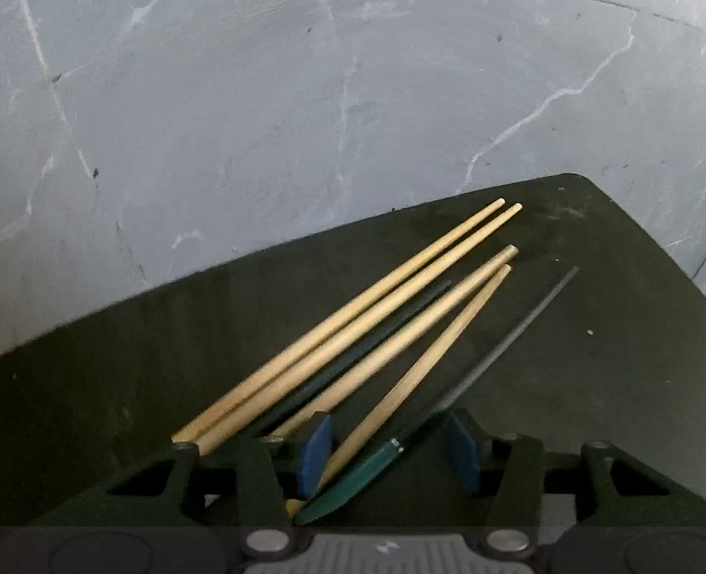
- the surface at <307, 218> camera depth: 252 millimeters
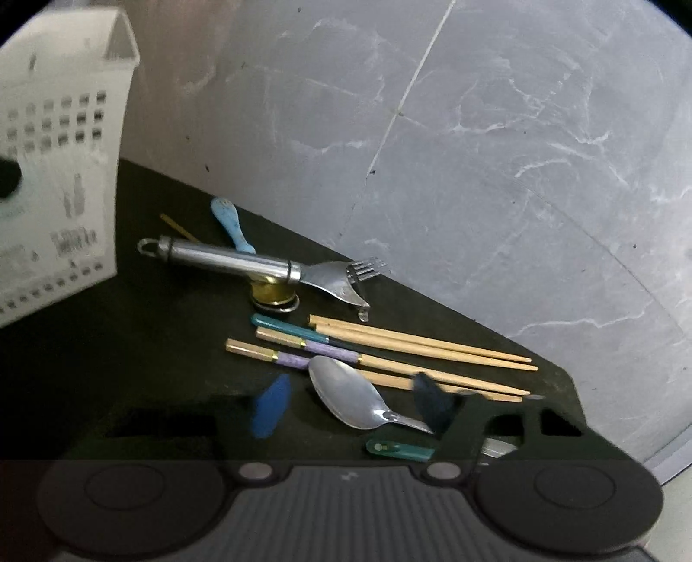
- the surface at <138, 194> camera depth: 262 millimeters
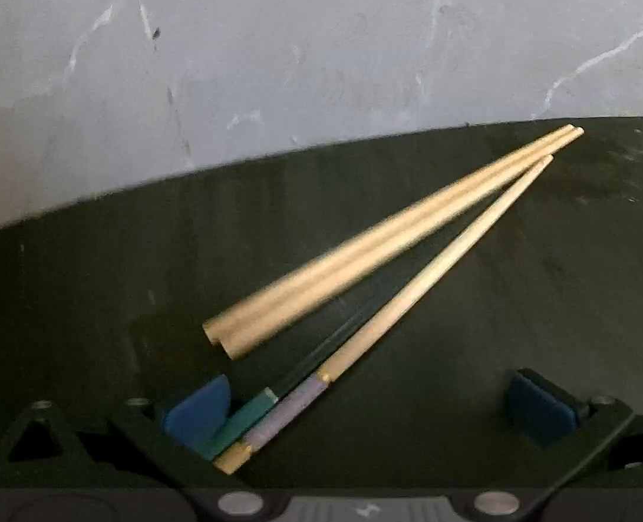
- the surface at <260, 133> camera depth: 236 millimeters
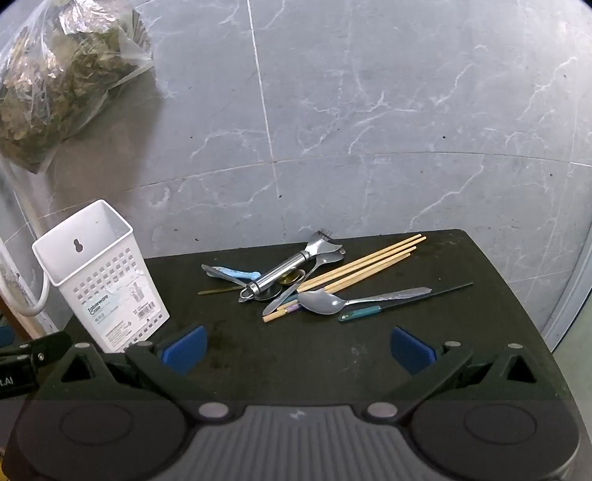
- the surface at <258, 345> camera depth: 321 millimeters
